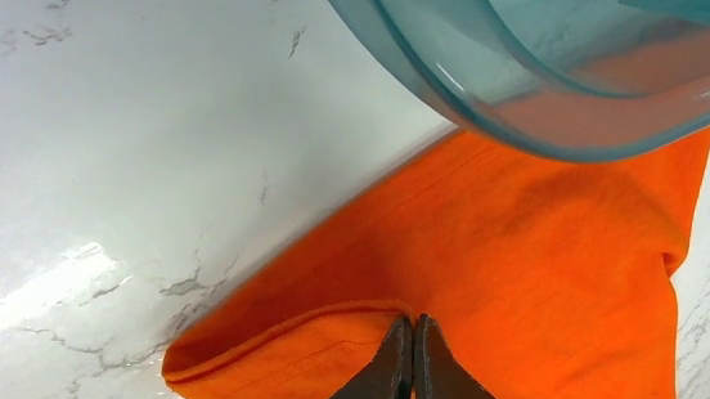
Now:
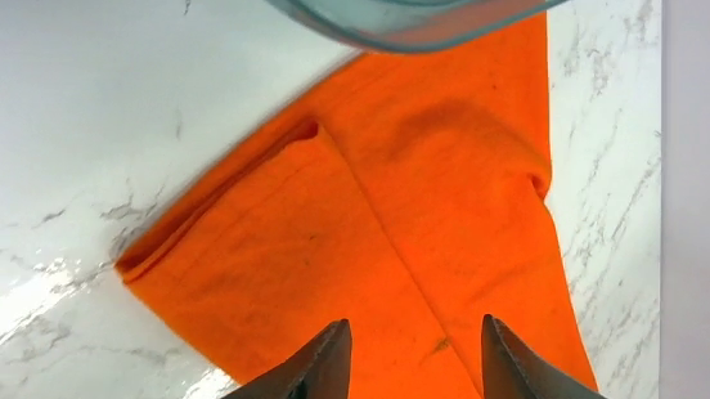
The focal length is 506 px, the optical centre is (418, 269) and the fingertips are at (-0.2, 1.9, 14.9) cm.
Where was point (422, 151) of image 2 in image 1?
[546, 222]
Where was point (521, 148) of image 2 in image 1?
[660, 222]
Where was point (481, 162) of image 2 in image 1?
[611, 237]
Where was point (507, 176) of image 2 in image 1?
[637, 253]
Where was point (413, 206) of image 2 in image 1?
[522, 282]
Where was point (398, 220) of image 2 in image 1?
[501, 298]
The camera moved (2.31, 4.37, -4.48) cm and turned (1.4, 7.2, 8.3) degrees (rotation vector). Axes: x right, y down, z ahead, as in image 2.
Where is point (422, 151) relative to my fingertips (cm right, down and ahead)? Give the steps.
In image 1: (546, 222)
Lens distortion: small
With the camera's turn undone = (546, 222) rotated by (-1.4, -7.2, -8.3) degrees = (473, 222)
Disparity in y = 222 - 151 = 71 px
Pixels from centre = 222 - 269 = -47 px
Depth = (focal length * move down - pixels from centre * move ahead) / disparity = (506 * 4.37 - (-47) * (-4.48)) / 71 = (2211.22 - 210.56) / 71 = 2000.66 / 71 = 28.2 cm
Right of the camera = (x - centre x) * depth / focal length = (422 - 418) * 28.2 / 506 = 0.2 cm
Down from the camera = (y - centre y) * depth / focal length = (151 - 269) * 28.2 / 506 = -6.6 cm
From the fingertips = (right, down, depth) - fingertips = (0.2, -6.6, 28.2) - (-0.2, 1.9, 14.9) = (0.4, -8.5, 13.3) cm
Between the fingers? no
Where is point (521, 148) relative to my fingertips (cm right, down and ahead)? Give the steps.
In image 1: (660, 222)
Lens distortion: small
With the camera's turn undone = (660, 222) rotated by (-1.4, -7.2, -8.3) degrees = (578, 208)
Disparity in y = 208 - 148 = 60 px
Pixels from centre = 208 - 269 = -61 px
Depth = (focal length * move down - pixels from centre * move ahead) / disparity = (506 * 4.37 - (-61) * (-4.48)) / 60 = (2211.22 - 273.28) / 60 = 1937.94 / 60 = 32.3 cm
Right of the camera = (x - centre x) * depth / focal length = (521 - 418) * 32.3 / 506 = 6.6 cm
Down from the camera = (y - centre y) * depth / focal length = (148 - 269) * 32.3 / 506 = -7.7 cm
From the fingertips = (right, down, depth) - fingertips = (6.6, -7.7, 32.3) - (-0.2, 1.9, 14.9) = (6.8, -9.6, 17.4) cm
Between the fingers? no
